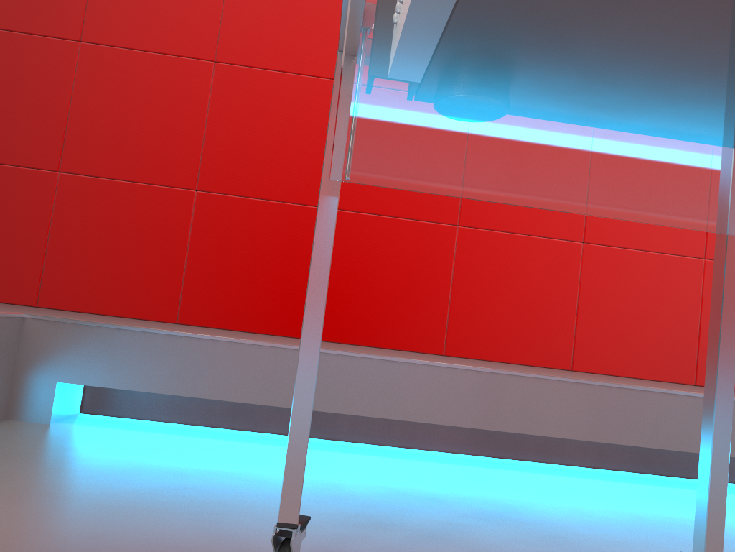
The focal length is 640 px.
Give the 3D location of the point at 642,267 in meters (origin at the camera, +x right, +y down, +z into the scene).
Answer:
(1.08, -0.04, 2.50)

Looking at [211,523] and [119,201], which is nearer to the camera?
[211,523]

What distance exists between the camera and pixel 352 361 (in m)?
1.58

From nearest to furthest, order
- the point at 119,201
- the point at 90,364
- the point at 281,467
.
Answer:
1. the point at 281,467
2. the point at 90,364
3. the point at 119,201

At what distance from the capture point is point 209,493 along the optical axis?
1098mm

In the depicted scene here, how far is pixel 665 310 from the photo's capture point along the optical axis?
2.50 metres

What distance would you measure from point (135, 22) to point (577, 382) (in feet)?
6.64

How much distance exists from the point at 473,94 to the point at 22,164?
2.34m

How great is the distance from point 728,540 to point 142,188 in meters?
2.08

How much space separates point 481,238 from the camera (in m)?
2.45

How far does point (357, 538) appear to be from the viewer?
0.95m

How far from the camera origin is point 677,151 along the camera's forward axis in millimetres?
491

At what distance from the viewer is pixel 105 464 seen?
1206mm

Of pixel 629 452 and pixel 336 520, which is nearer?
pixel 336 520

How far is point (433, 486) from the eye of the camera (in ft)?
4.42

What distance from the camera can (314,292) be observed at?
0.77 m

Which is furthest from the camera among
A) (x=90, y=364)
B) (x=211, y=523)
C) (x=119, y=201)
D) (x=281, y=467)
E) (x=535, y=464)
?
(x=119, y=201)

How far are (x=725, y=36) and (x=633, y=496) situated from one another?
55.7 inches

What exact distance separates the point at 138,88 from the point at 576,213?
207cm

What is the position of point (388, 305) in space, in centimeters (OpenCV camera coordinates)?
(8, 11, 240)

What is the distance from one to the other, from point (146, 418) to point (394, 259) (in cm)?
109

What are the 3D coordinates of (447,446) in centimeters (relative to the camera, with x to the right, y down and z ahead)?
(22, 48, 178)

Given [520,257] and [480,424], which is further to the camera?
[520,257]
